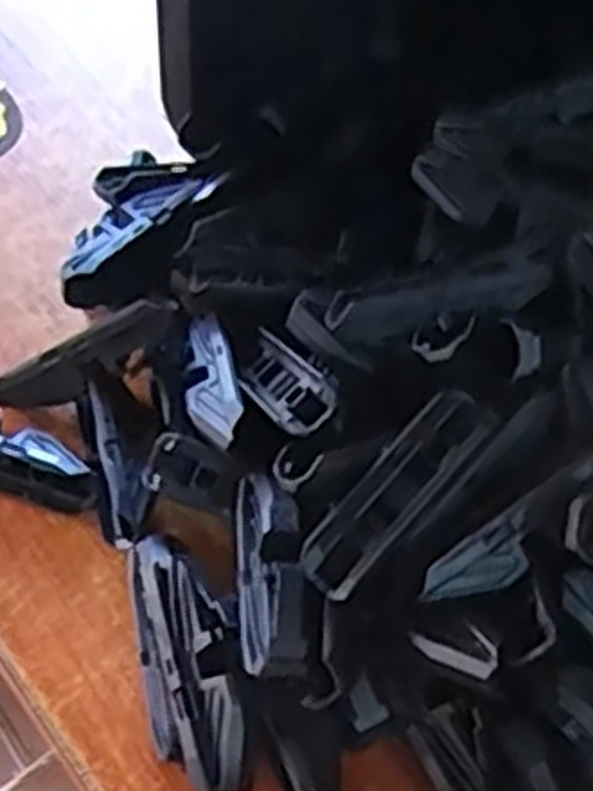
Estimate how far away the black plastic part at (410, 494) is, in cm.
33.1
